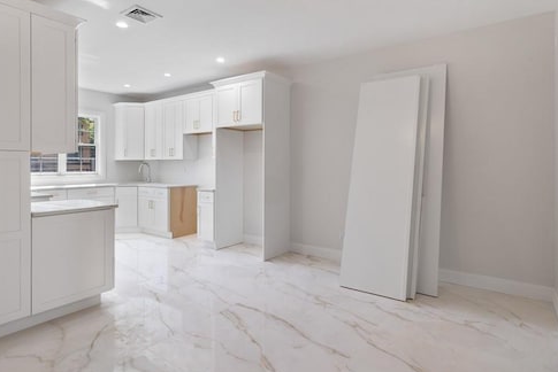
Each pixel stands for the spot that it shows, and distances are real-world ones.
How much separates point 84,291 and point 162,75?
11.2ft

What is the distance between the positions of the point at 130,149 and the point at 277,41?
12.8 feet

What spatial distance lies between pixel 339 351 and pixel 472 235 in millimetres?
2005

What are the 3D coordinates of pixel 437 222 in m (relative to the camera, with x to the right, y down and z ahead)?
(1.59, 0.36, 3.27)

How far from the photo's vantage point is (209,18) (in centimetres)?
303

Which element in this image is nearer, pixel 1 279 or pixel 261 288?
pixel 1 279

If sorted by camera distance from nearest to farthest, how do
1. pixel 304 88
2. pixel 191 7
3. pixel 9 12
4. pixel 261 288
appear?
pixel 9 12
pixel 191 7
pixel 261 288
pixel 304 88

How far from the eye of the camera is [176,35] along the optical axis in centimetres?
341

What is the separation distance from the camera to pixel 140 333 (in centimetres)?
249

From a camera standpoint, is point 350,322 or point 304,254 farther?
point 304,254

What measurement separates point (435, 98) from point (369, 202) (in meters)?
1.28

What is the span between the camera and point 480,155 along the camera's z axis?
10.7ft

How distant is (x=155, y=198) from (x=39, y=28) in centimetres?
356

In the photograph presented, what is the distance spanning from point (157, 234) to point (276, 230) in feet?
8.03

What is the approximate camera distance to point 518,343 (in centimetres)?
232

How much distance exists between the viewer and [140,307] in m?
2.94

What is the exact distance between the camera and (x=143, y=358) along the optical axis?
7.11 ft

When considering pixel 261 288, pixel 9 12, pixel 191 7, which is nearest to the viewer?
pixel 9 12

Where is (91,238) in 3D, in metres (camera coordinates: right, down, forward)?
(-1.60, 0.44, 2.84)

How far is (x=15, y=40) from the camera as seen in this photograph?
2328mm

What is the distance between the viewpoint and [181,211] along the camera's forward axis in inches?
223

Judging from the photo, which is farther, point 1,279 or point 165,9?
point 165,9

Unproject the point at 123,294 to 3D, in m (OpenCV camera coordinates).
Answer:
(-1.49, 1.04, 3.22)
